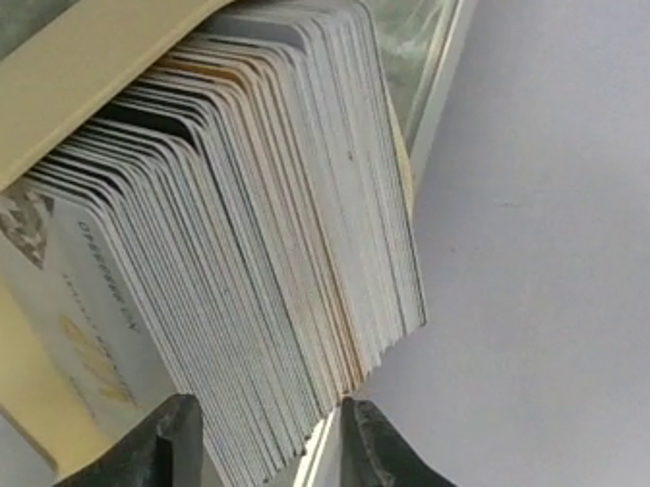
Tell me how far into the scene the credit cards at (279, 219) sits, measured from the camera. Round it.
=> 16cm
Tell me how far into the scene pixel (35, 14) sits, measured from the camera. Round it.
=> 18cm
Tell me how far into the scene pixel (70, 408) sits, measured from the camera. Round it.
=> 20cm
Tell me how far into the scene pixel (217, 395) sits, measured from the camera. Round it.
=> 16cm
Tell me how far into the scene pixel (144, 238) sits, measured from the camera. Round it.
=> 14cm
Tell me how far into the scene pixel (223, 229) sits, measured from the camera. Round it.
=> 15cm
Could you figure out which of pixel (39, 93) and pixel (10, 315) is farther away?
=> pixel (10, 315)
